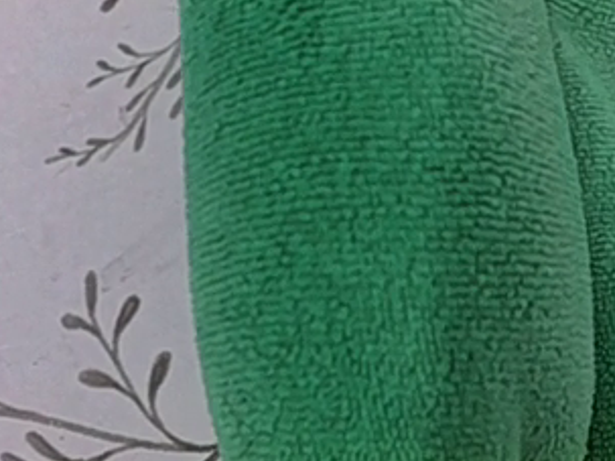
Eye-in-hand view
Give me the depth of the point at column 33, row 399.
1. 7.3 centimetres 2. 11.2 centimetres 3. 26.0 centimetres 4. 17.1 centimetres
2
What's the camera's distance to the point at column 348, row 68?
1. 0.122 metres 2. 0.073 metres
2
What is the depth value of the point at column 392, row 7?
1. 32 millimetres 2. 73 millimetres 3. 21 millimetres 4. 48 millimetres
2
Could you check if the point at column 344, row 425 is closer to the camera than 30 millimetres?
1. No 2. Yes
1
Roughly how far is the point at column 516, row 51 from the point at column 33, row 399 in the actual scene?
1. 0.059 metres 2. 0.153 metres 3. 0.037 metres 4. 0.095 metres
4
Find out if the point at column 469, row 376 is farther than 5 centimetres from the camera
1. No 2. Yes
2
